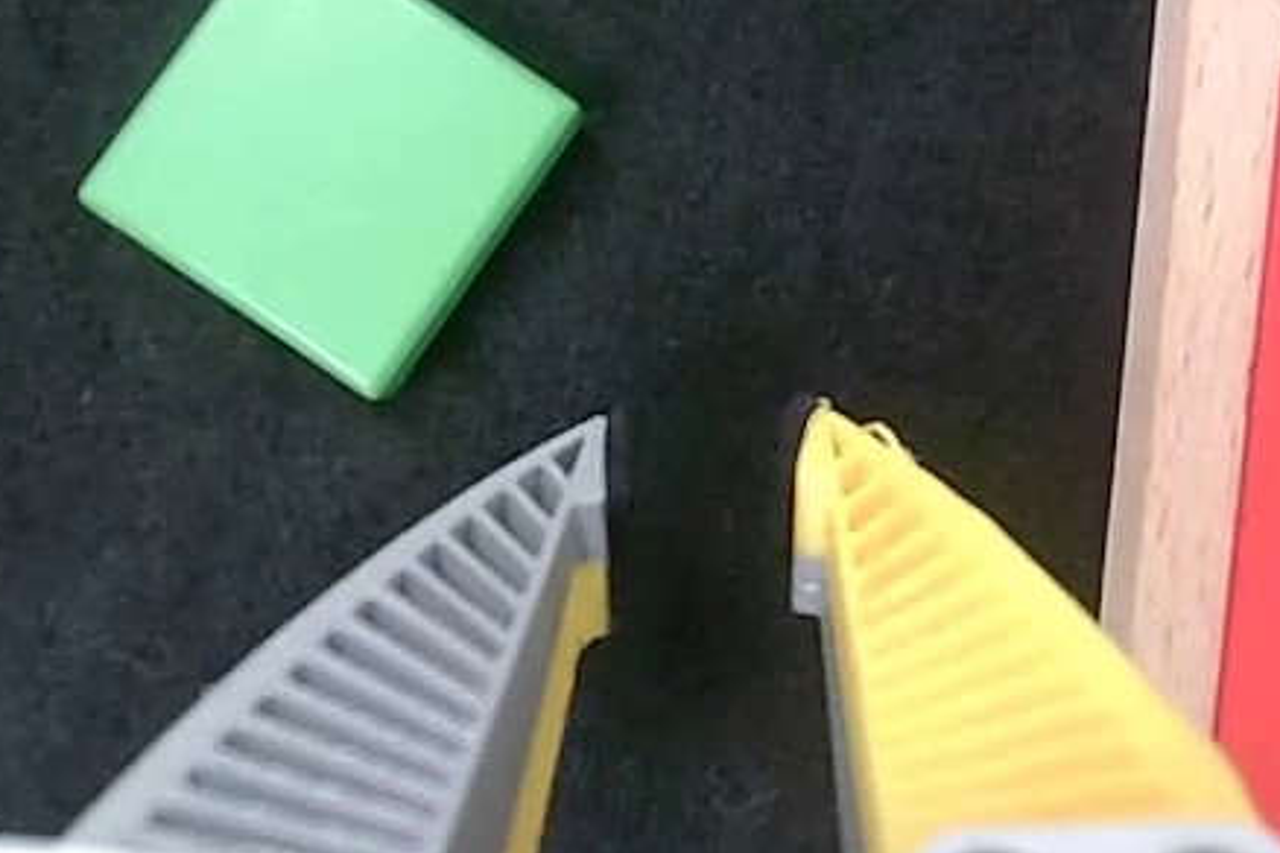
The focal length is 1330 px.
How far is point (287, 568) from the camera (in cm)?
13.5
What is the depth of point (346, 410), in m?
0.14
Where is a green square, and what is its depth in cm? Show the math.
Position in the image: (328, 150)
Endpoints: (179, 50), (482, 258)
Apparent span = sqrt((482 - 179)**2 + (258 - 50)**2) = 368 px
True span ~ 3.5 cm
Distance = focal length * true span / apparent span = 1330 * 3.5 / 368 = 12.6 cm
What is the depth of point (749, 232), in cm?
13.9
